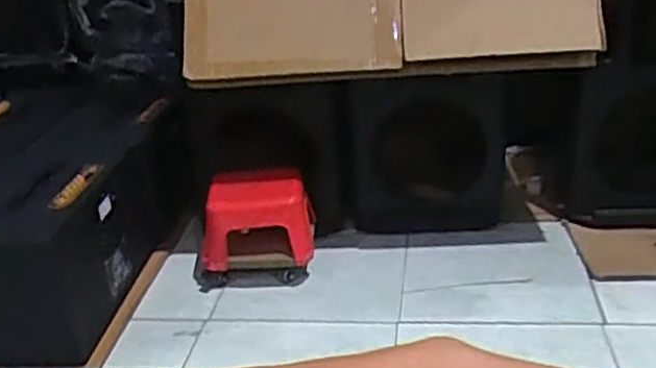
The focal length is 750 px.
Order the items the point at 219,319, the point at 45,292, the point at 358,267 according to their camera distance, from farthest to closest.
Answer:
1. the point at 358,267
2. the point at 219,319
3. the point at 45,292

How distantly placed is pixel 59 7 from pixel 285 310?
1335 mm

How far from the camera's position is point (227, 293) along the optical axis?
1.682 metres

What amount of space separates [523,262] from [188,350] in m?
0.805

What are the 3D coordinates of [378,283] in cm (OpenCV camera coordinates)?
(11.2, 22.3, 167.5)

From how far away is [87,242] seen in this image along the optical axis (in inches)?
57.55

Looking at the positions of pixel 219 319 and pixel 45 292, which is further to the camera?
pixel 219 319

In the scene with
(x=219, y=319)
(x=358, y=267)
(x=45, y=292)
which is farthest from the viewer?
(x=358, y=267)

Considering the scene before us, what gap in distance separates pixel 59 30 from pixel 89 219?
109.8 centimetres

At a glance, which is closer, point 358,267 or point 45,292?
point 45,292

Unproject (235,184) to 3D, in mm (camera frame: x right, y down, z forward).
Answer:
(-220, 2, 1788)

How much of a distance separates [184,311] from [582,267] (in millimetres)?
913

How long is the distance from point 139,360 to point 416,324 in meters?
0.554

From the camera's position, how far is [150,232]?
1900mm

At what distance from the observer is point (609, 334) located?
149.1cm

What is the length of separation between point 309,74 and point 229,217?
0.356 m

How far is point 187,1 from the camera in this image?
161.8 cm

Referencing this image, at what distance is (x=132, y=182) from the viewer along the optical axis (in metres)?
1.876

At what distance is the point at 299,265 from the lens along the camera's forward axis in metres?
1.721

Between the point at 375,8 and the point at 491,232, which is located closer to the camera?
the point at 375,8

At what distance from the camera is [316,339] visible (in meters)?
1.498

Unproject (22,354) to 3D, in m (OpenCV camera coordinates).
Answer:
(-0.623, 0.350, 1.521)

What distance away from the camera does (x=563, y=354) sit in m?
1.516
